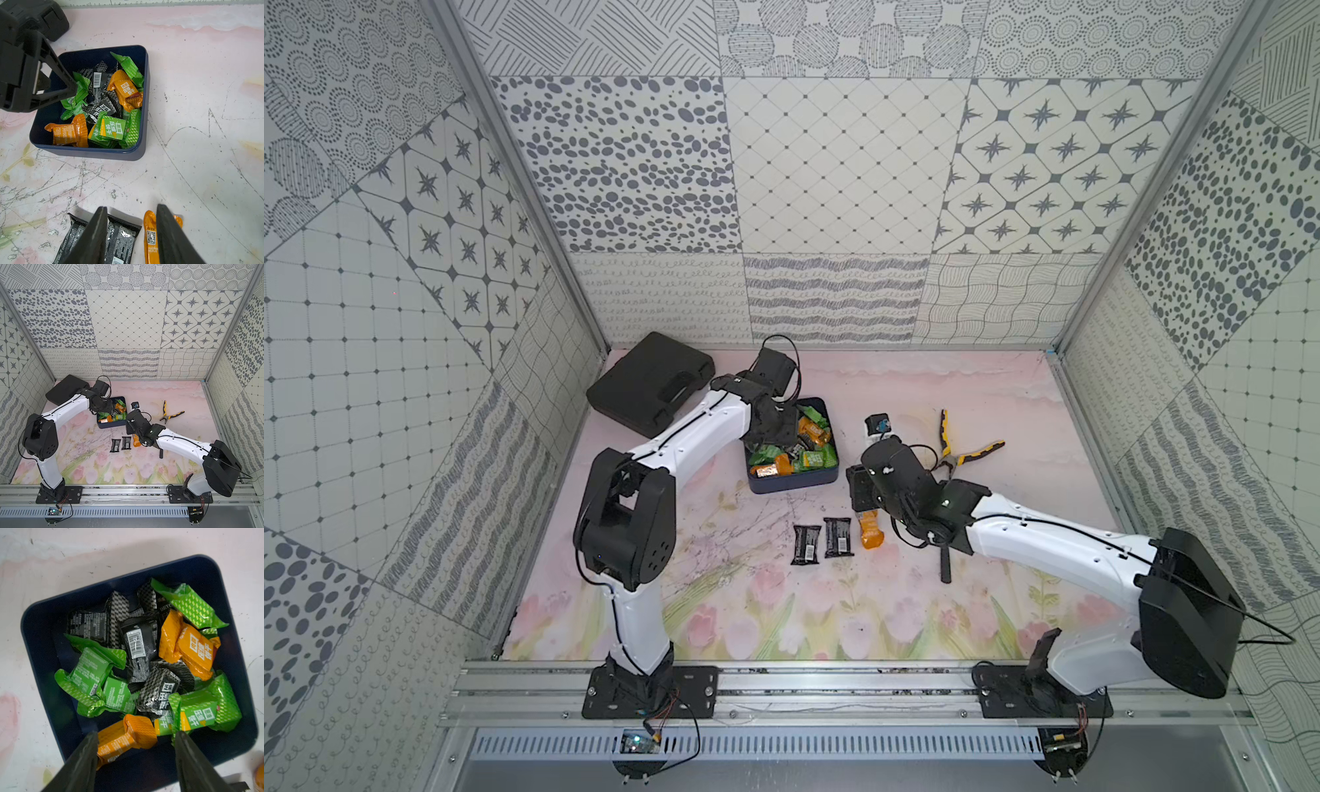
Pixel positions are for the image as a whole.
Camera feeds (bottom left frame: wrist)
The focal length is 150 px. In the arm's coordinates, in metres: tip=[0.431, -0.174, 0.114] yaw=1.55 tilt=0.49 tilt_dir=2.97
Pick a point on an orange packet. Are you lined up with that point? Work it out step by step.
Orange packet: pixel (127, 738)
Where the gripper would land: (131, 704)
Error right in the image ≈ -0.005 m
Error up in the image ≈ -0.032 m
Image right, in the arm's axes = (cos(yaw), sin(yaw)) = (cos(1.55), sin(1.55)) = (0.021, 1.000)
Image up, in the arm's axes = (-sin(yaw), cos(yaw)) = (-1.000, 0.021)
Move = error right × image right + error up × image up = -0.005 × (0.021, 1.000) + (-0.032) × (-1.000, 0.021) = (0.032, -0.006) m
New position = tip + move = (0.431, -0.174) + (0.032, -0.006) = (0.463, -0.180) m
Length of the move = √(0.032² + (-0.006)²) = 0.033 m
Lined up (within 0.02 m)? 0.033 ≥ 0.02, so no
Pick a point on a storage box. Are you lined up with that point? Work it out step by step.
Storage box: pixel (38, 647)
Where the gripper would land: (131, 704)
Error right in the image ≈ -0.089 m
Error up in the image ≈ 0.059 m
Image right, in the arm's axes = (cos(yaw), sin(yaw)) = (cos(1.55), sin(1.55)) = (0.021, 1.000)
Image up, in the arm's axes = (-sin(yaw), cos(yaw)) = (-1.000, 0.021)
Move = error right × image right + error up × image up = -0.089 × (0.021, 1.000) + 0.059 × (-1.000, 0.021) = (-0.061, -0.088) m
New position = tip + move = (0.431, -0.174) + (-0.061, -0.088) = (0.370, -0.262) m
Length of the move = √((-0.061)² + (-0.088)²) = 0.107 m
Lined up (within 0.02 m)? 0.107 ≥ 0.02, so no
